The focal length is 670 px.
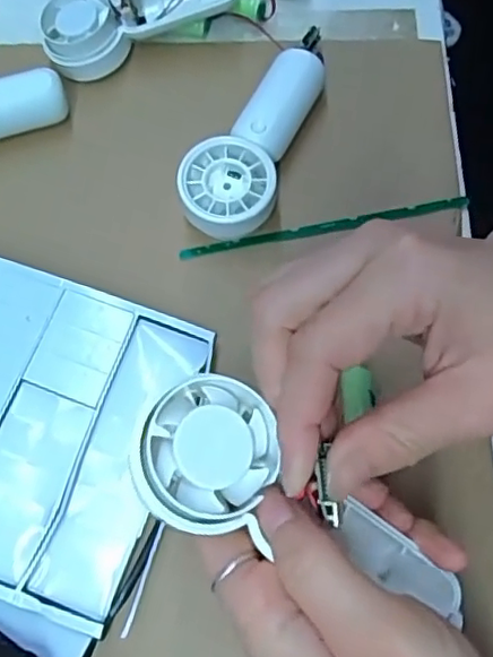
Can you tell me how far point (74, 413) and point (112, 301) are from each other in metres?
0.05

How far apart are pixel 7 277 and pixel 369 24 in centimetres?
24.8

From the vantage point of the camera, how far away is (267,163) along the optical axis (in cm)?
31.5

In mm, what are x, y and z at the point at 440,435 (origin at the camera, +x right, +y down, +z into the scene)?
(55, 29, 202)

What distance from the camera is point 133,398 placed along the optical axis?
30.2cm

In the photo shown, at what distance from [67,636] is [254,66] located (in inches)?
11.85

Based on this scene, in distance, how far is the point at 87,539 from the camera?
0.945ft

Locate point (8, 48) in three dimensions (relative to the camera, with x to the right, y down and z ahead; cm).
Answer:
(-14.4, -17.0, 37.3)

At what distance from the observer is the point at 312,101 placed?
1.098ft

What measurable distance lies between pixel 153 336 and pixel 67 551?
3.77 inches

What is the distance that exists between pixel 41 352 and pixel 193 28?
204 millimetres

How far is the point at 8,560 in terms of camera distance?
0.915 feet

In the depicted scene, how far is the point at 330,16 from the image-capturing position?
37.4cm

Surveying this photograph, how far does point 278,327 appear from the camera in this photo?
20.4cm

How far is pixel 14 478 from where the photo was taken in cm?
28.6

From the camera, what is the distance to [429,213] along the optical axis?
33.8 cm

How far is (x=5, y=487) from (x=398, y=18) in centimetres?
32.4

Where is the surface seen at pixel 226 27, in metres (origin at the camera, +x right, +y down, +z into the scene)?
(-0.012, -0.176, 0.365)
